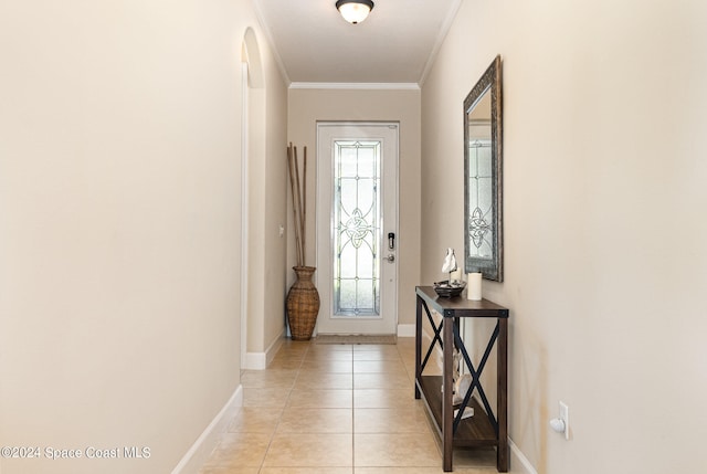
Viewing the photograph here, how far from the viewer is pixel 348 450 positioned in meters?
2.55

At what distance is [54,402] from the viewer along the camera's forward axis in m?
1.23

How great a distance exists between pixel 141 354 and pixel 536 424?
1.49 metres

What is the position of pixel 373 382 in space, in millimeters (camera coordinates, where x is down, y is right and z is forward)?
(1039, 146, 3770)

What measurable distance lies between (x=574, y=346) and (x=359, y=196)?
4.07 meters

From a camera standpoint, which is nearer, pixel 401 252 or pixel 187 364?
pixel 187 364

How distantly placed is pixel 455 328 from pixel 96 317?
1583mm

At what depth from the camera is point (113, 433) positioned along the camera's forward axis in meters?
1.51

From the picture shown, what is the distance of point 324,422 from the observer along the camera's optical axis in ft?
9.64

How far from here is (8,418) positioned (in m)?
1.08

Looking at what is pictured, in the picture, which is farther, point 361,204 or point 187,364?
point 361,204

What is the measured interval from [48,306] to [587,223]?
1490 millimetres

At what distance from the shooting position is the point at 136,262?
1.64m

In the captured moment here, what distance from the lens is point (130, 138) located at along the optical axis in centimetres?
158

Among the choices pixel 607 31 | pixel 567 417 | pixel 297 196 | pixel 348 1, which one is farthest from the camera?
pixel 297 196

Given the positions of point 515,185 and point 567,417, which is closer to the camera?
point 567,417

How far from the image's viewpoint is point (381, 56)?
478 centimetres

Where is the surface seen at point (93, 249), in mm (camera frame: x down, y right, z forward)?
(32, -678, 1378)

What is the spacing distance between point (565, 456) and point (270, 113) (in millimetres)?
3466

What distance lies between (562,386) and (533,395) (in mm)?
300

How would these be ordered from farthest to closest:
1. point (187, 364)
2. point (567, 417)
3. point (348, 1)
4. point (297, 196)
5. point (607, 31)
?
1. point (297, 196)
2. point (348, 1)
3. point (187, 364)
4. point (567, 417)
5. point (607, 31)

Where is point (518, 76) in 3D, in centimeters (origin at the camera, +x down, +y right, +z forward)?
(-70, 72, 231)

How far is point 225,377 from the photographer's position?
2.87 metres
